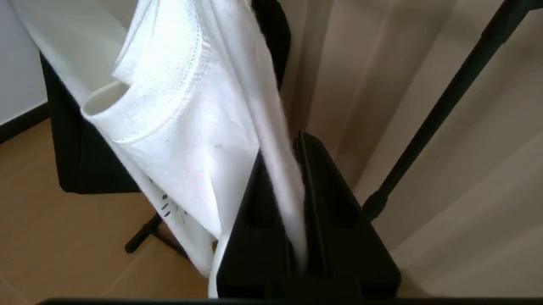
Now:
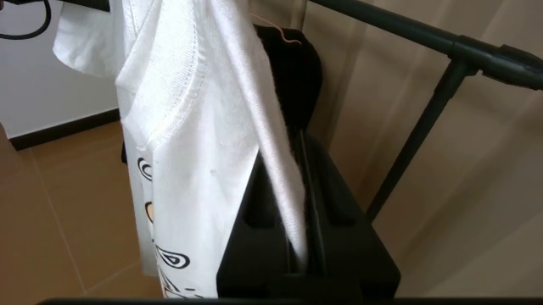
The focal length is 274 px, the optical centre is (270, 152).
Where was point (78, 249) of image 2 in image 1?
[32, 292]
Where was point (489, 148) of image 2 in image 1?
[480, 86]
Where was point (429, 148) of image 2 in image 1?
[416, 96]
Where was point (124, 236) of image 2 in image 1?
[86, 260]
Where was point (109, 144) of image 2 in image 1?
[28, 158]
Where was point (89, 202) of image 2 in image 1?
[26, 235]
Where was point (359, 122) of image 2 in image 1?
[337, 80]
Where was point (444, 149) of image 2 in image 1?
[432, 94]
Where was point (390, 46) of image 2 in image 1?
out of view
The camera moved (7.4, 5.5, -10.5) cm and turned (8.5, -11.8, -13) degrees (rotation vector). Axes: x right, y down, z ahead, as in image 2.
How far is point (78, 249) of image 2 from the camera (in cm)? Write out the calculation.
Same point in image 1: (32, 292)
Lens distortion: too large to triangulate
Estimated depth ≈ 120.0 cm
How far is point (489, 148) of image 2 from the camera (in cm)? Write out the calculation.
Same point in image 1: (480, 86)
Lens distortion: small
Corrected for the turn = (480, 86) rotated by (-8.5, 11.8, 13) degrees = (591, 184)
Disparity in x = 591 − 489 = 102 px
Pixels from centre = 591 − 270 = 321 px
Depth = (focal length × move right − pixels from centre × move ahead) ÷ disparity = (274 × 7.4 − 321 × (-10.5)) ÷ 102 = (2027.6 − (-3370.5)) ÷ 102 = 5398.1 ÷ 102 = 52.9 cm
